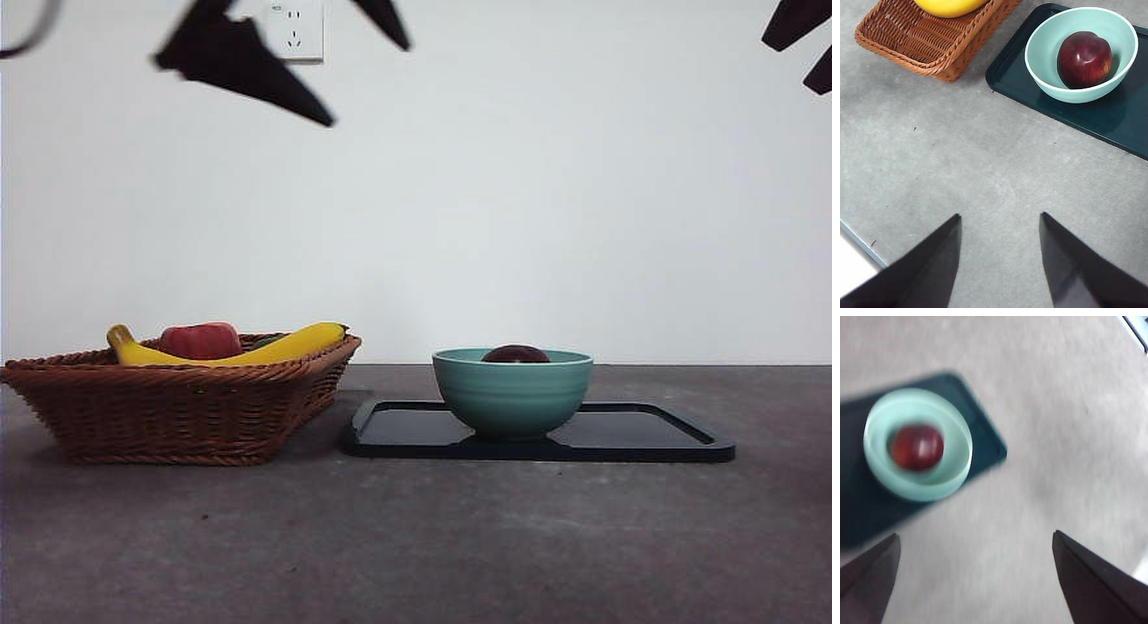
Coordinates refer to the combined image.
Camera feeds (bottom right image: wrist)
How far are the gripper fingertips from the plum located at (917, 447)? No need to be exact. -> 0.22 m
